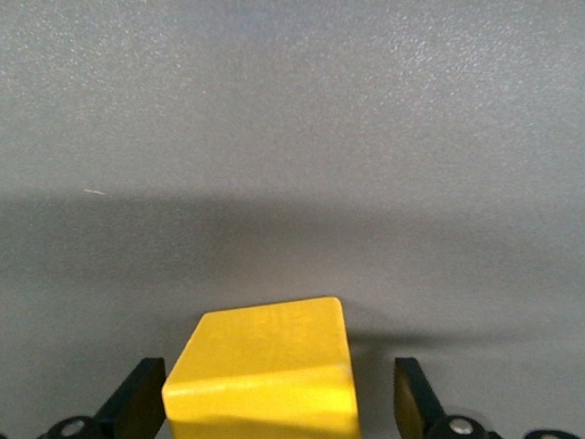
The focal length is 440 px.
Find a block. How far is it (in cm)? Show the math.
Position in the image: (259, 399)
Opposite edges: (167, 418), (354, 393)
Size in pixels = sqrt((354 - 167)**2 + (418 - 393)**2) = 189 px
Physical size ~ 4.6 cm
Distance = focal length * physical size / size in pixels = 440 * 4.6 / 189 = 10.7 cm
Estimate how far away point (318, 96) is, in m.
0.146
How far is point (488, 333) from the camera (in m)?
0.161
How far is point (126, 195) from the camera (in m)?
0.151
